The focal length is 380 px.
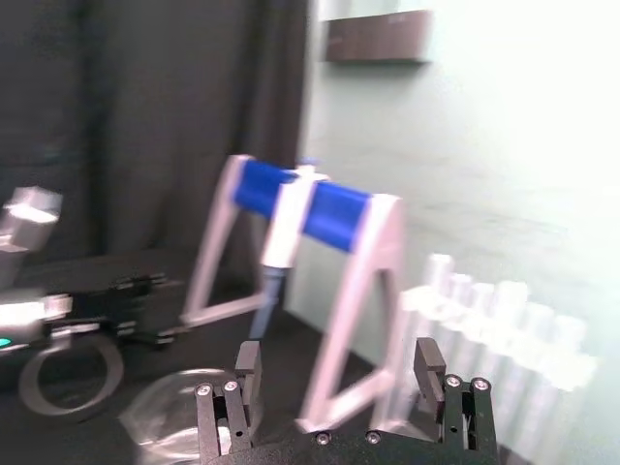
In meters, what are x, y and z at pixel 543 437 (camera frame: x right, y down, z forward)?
(0.202, 0.175, 0.325)

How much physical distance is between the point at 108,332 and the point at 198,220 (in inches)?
21.31

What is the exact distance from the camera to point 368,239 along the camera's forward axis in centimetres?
39.2

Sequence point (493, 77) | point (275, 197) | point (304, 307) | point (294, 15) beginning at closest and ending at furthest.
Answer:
1. point (275, 197)
2. point (493, 77)
3. point (294, 15)
4. point (304, 307)

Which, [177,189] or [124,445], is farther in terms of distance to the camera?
[177,189]

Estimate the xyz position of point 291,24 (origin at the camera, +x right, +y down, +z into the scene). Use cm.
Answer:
(-4.1, -47.5, 86.3)

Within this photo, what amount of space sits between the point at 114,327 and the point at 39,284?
15.32 inches

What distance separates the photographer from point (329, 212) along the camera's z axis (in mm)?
448

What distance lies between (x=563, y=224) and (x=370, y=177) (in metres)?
0.394

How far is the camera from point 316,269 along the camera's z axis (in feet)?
3.429

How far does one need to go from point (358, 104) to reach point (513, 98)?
33.2 centimetres

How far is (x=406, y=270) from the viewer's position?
847mm

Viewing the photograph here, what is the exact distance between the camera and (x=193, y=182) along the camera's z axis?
35.25 inches

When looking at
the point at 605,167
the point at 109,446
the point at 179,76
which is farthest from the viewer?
the point at 179,76

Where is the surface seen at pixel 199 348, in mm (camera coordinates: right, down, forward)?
(-163, 170, 564)

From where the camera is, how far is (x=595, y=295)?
2.001 ft

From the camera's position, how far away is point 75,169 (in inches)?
28.72

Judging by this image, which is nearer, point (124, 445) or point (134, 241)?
point (124, 445)

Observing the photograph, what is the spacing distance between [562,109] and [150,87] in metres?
0.755

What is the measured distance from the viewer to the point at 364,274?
1.297ft

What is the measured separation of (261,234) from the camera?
2.133 feet

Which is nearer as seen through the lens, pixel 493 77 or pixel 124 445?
pixel 124 445

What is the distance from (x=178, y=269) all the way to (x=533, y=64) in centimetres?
75.7
